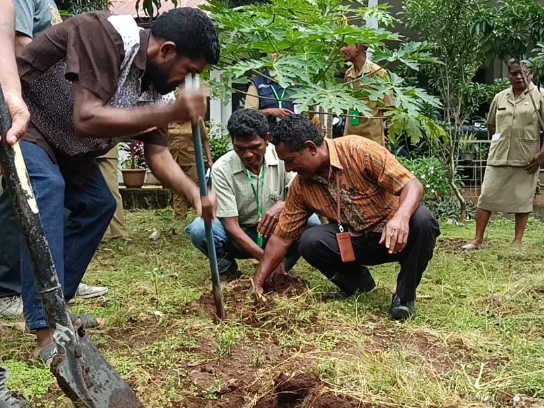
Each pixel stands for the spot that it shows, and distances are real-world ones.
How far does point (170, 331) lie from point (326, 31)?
214 cm

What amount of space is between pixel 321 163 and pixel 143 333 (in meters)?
1.31

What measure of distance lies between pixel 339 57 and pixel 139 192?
5262 millimetres

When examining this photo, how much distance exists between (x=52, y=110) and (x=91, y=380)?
48.4 inches

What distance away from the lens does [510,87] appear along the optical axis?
638cm

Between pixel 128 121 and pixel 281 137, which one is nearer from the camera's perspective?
pixel 128 121

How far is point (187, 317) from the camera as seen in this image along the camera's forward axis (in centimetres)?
322

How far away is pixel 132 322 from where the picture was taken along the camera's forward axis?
10.5 ft

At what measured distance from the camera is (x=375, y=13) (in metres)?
4.65

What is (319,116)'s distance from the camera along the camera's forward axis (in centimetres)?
552

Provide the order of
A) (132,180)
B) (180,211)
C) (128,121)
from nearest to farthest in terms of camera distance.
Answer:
1. (128,121)
2. (180,211)
3. (132,180)

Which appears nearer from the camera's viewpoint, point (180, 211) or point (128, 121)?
point (128, 121)

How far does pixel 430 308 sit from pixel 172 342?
1.52m

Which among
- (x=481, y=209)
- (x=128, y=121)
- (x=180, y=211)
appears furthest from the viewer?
(x=180, y=211)

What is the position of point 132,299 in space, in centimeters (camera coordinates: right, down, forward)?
(-83, 57, 374)

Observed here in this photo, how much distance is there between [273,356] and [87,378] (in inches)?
34.8

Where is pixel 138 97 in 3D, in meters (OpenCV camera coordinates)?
(-0.58, -0.46, 2.71)

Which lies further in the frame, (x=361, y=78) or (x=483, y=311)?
(x=361, y=78)

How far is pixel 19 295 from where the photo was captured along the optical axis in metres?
3.44

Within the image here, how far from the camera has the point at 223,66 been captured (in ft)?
15.2

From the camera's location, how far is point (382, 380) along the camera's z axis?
2.31 metres

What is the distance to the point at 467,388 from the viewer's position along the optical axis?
89.1 inches

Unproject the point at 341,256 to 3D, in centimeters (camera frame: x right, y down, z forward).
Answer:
(40, 31, 356)
